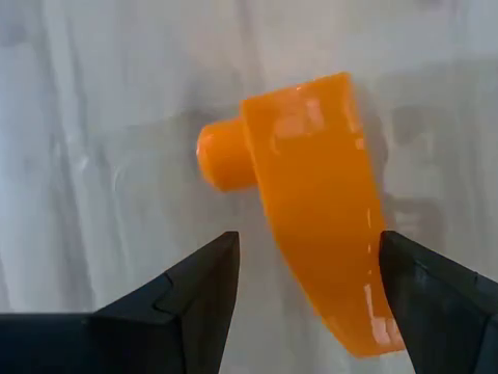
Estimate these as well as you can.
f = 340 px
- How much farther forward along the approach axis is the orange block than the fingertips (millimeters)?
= 10
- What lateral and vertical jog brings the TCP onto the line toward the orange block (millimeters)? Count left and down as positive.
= [7, -31]
